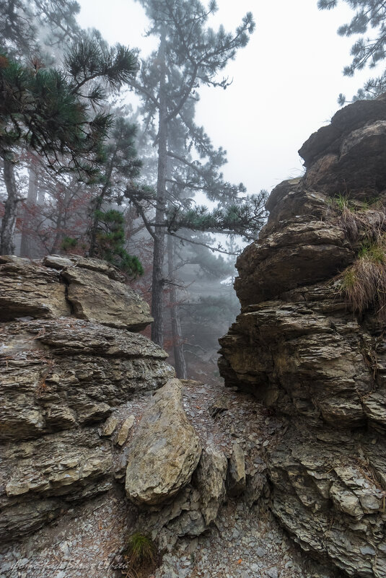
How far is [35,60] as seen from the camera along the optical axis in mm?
3297

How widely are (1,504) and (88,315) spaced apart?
2.83m

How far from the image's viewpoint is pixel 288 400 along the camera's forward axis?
11.4 feet

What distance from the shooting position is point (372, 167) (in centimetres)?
473

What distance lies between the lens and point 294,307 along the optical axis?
3.56 m

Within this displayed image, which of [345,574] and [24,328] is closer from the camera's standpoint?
[345,574]

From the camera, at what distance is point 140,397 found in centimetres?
425

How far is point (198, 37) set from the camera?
958 centimetres

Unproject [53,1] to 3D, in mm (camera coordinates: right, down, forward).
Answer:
(-5505, -11353, 8727)

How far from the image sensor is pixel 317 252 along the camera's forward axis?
3594 millimetres

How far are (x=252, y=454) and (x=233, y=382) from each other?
170 centimetres

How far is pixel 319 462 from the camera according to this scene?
2.67 meters

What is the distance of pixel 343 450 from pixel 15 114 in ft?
21.7

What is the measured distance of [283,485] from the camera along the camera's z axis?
280cm

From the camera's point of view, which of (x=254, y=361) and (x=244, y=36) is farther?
(x=244, y=36)

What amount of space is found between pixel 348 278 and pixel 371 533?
9.39 feet

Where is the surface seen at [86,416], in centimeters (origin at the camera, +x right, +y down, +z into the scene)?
(-158, 189, 327)

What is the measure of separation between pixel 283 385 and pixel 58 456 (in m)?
3.30

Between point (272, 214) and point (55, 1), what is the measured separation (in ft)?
40.3

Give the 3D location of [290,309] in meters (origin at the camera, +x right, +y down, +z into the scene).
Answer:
(1.57, 0.33, 3.56)

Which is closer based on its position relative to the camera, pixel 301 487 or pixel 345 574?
pixel 345 574

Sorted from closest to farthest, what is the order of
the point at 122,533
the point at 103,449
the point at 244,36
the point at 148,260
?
the point at 122,533, the point at 103,449, the point at 244,36, the point at 148,260

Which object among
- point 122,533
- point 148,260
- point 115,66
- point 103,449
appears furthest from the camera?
point 148,260
